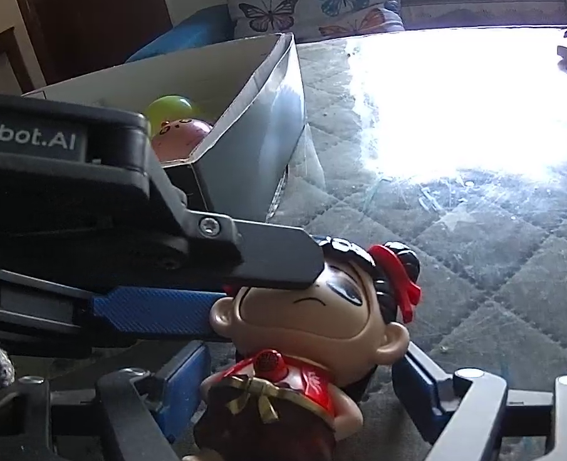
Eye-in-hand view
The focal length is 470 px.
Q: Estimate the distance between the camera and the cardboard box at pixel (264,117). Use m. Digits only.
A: 0.242
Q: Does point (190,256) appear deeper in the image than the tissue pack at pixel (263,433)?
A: Can't see any tissue pack.
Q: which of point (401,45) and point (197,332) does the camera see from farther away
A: point (401,45)
